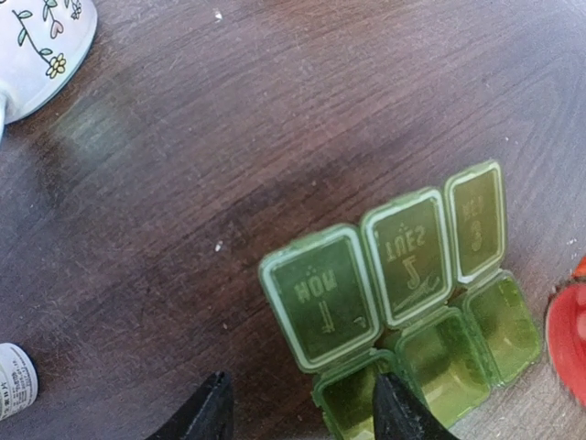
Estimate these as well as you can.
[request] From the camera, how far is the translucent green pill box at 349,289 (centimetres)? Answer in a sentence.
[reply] I'd estimate 8.4 centimeters.
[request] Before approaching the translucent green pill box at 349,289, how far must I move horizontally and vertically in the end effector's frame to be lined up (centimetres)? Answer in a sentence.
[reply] The gripper should go 1.2 centimeters to the right and 3.7 centimeters up.
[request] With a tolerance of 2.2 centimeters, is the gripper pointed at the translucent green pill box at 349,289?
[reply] no
